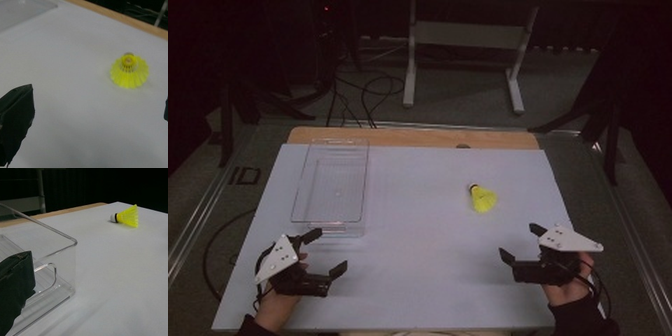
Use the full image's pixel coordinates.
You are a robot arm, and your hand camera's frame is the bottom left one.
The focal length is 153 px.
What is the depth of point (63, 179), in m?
2.054
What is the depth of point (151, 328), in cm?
17.2
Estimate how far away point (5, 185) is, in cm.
188.5
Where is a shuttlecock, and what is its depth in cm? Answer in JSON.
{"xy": [126, 215], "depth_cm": 44.5}
